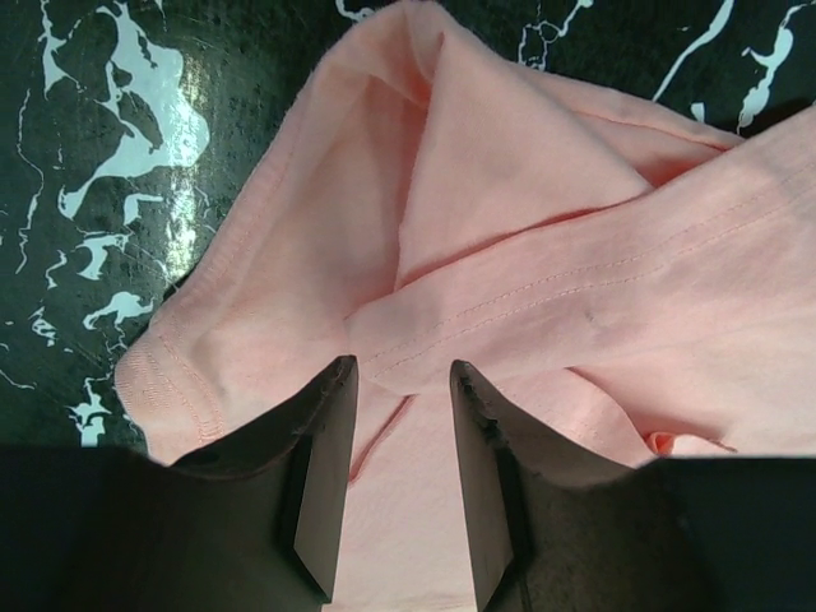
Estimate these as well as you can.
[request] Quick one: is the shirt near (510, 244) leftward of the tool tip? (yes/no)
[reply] No
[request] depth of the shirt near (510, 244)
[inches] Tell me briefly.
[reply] In this image, the depth of the shirt near (510, 244) is roughly 6 in.
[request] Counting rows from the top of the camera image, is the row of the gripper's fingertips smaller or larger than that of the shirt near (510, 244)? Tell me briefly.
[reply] The row number is larger for the gripper's fingertips.
